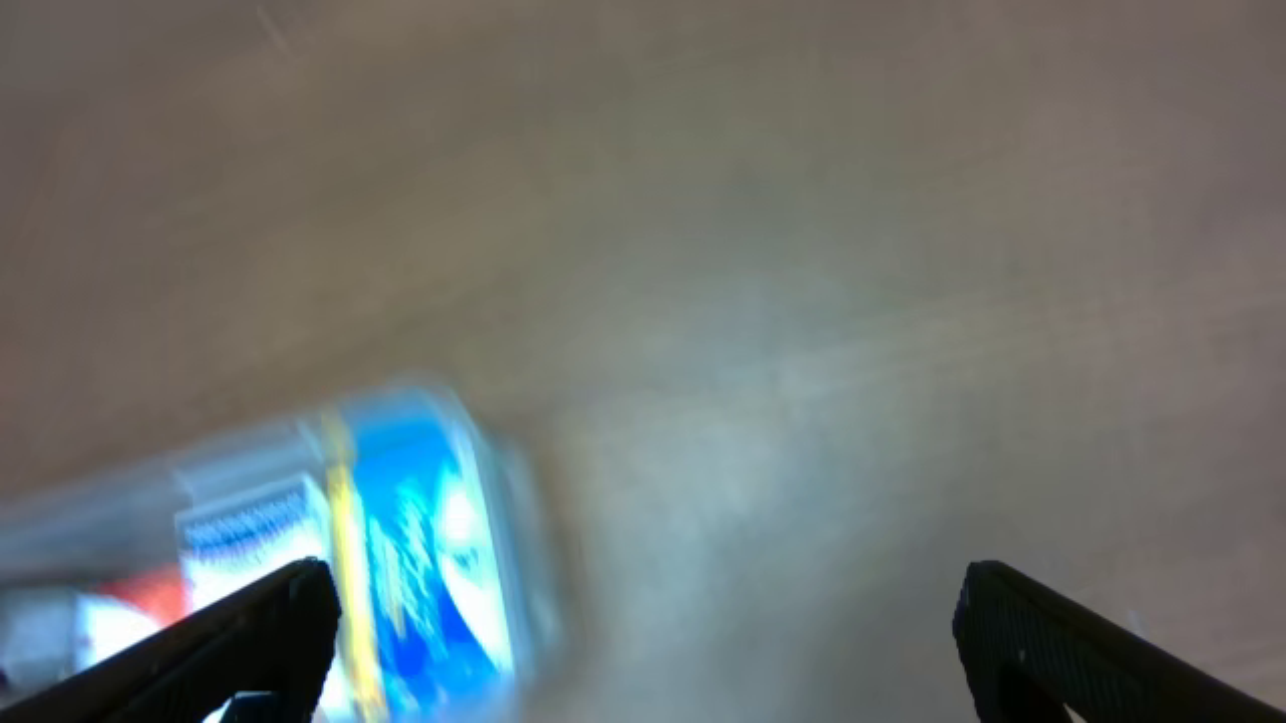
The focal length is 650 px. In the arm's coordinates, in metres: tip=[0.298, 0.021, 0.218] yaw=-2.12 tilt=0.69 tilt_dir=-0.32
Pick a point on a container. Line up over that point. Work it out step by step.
Container: at (412, 543)
Spot straight below the gripper: (726, 543)
Error right in the image ≈ -0.147 m
Error up in the image ≈ 0.000 m
Image right, in the arm's axes = (cos(yaw), sin(yaw)) = (cos(-2.12), sin(-2.12)) = (-0.522, -0.853)
Image up, in the arm's axes = (-sin(yaw), cos(yaw)) = (0.853, -0.522)
Move = error right × image right + error up × image up = -0.147 × (-0.522, -0.853) + 0.000 × (0.853, -0.522) = (0.077, 0.125) m
New position = tip + move = (0.298, 0.021) + (0.077, 0.125) = (0.375, 0.146) m
Distance to move = √(0.077² + 0.125²) = 0.147 m
Lined up before the move (within 0.02 m)? 0.147 ≥ 0.02, so no
